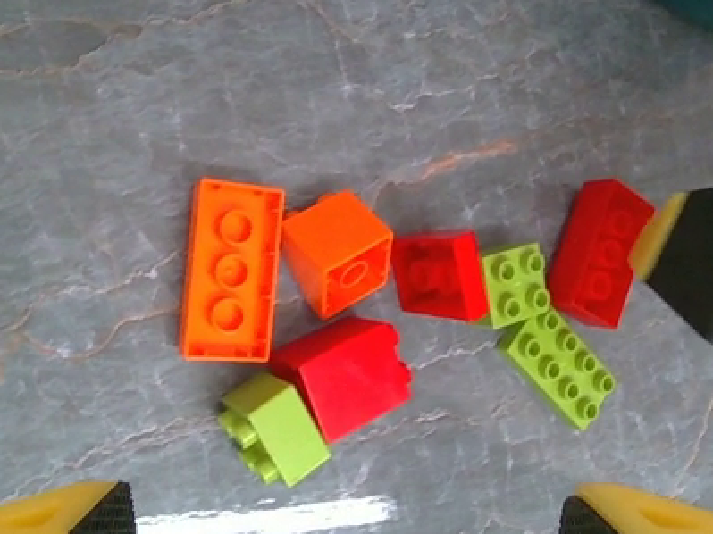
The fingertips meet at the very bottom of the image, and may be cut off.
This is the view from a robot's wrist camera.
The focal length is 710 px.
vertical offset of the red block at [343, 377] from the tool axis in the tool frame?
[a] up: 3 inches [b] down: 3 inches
[b] down: 3 inches
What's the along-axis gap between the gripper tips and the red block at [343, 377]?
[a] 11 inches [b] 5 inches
[b] 5 inches
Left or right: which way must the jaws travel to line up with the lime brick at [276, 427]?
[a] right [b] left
[b] left
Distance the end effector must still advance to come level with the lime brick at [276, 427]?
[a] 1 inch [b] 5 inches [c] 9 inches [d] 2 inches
[b] 5 inches
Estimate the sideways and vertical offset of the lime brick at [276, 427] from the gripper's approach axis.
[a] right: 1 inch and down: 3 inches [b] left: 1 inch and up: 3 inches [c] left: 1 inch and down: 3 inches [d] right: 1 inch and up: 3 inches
[c] left: 1 inch and down: 3 inches
